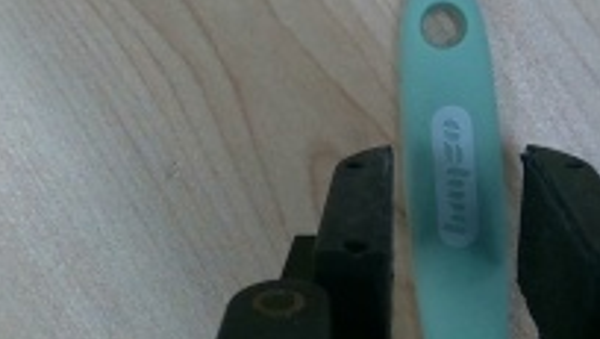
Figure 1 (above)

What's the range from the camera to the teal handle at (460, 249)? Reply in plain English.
Approximately 3.8 inches.
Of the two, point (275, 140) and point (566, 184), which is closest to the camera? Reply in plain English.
Closer: point (566, 184)
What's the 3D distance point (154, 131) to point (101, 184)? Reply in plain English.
Straight line: 0.6 inches.
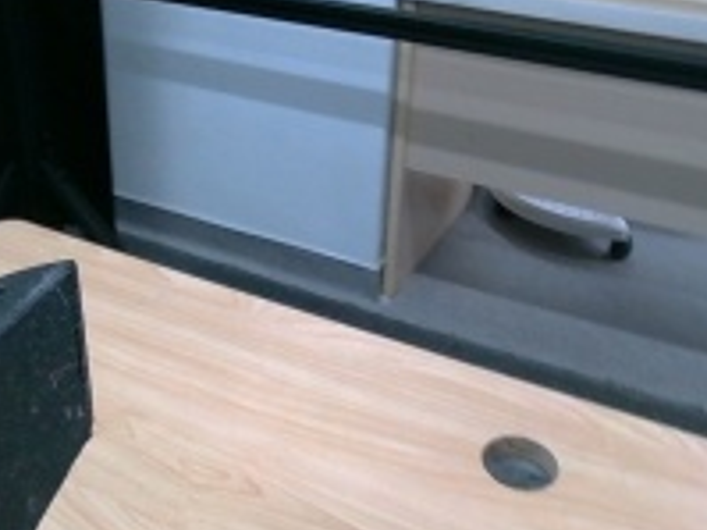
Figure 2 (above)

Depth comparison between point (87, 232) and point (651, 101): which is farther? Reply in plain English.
Point (87, 232).
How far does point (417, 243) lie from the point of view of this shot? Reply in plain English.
72.4 inches or so.
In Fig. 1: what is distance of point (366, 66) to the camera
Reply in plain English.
4.6 inches.
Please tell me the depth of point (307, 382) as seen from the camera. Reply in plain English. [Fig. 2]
The camera is 22.4 inches from point (307, 382).
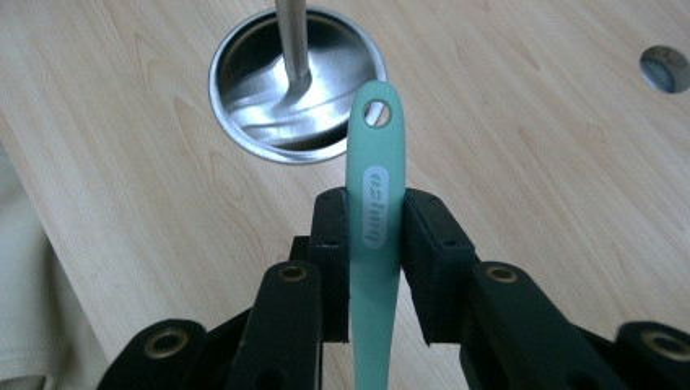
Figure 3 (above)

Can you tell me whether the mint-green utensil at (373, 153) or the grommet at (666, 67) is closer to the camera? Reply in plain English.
The mint-green utensil, by the look of it.
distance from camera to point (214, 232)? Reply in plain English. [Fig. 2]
Around 73.9 inches.
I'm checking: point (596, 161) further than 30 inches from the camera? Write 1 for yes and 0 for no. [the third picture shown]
0
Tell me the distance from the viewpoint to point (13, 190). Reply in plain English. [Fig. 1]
I'd say 5.1 inches.
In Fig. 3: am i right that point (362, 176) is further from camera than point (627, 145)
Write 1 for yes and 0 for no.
0
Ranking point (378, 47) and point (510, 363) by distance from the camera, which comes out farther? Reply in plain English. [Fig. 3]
Point (378, 47) is the farther one.
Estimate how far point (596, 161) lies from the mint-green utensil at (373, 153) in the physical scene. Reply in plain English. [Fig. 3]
approx 11.1 inches
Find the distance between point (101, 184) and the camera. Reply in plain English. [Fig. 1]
Approximately 5.0 inches.
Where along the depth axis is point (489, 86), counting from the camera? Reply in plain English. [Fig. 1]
I'd estimate 4.3 inches.
